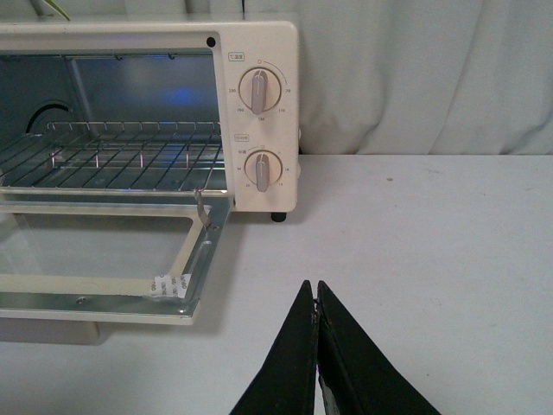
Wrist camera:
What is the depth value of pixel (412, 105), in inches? Roughly 19.6 inches from the viewpoint.
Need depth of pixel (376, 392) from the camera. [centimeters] Somewhere near 6.1 centimeters.
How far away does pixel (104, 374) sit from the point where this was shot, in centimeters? 23.7 centimeters or so.
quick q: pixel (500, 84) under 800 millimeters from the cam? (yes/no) yes
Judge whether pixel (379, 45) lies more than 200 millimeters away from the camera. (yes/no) yes
